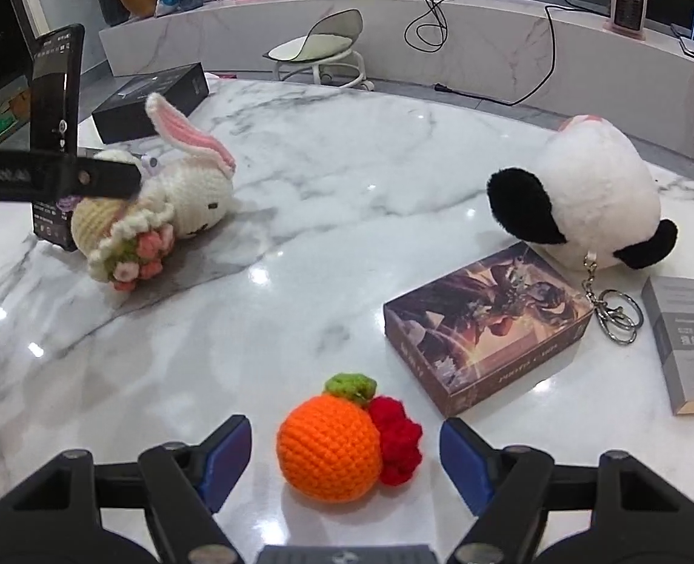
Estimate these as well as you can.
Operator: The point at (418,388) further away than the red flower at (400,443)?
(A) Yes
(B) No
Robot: (A)
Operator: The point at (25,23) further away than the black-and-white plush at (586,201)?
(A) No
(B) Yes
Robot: (B)
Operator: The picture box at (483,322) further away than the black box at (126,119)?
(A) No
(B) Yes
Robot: (A)
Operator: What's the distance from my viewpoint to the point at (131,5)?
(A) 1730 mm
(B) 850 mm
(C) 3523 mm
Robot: (A)
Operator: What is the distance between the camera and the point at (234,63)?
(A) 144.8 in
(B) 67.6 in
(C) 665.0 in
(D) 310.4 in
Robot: (B)
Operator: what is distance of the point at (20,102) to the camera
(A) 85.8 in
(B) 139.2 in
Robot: (A)
